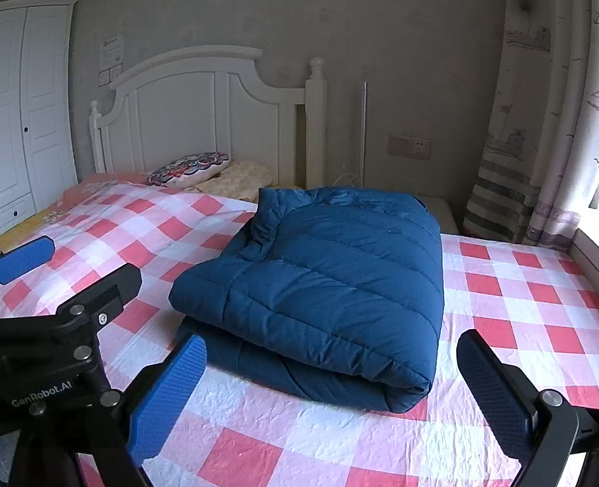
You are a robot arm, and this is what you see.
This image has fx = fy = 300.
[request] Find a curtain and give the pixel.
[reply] (552, 97)
